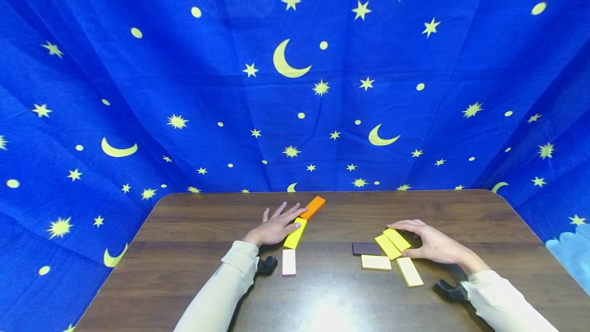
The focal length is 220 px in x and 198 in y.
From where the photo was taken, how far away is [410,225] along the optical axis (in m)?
0.51

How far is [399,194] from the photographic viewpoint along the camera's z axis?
640mm

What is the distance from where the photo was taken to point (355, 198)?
64.0 centimetres

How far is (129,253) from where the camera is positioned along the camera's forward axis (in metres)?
0.54

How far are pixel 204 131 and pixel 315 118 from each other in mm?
261

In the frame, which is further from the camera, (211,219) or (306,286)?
(211,219)

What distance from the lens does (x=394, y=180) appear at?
61.3cm

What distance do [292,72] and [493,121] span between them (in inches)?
17.75

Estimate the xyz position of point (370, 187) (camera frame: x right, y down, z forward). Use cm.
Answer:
(21.8, 6.9, 64.2)

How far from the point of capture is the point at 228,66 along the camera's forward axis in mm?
399

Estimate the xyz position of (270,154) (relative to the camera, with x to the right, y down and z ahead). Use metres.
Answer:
(-0.068, -0.032, 0.560)

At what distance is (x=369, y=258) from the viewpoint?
1.596ft

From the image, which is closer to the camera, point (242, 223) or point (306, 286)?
point (306, 286)

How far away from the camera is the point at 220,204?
0.65 m

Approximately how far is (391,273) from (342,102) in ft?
1.39

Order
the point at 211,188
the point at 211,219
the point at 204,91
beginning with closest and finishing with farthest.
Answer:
the point at 204,91 < the point at 211,219 < the point at 211,188

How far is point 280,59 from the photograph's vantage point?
395 mm

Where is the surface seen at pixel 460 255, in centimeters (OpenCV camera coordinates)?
(31.4, 19.1, 41.8)

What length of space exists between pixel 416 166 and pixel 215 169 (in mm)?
535

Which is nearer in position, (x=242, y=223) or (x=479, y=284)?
(x=479, y=284)

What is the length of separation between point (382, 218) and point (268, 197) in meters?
0.33

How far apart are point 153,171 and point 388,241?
0.65 metres

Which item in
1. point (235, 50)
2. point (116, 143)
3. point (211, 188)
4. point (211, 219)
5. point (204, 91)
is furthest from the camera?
point (211, 188)
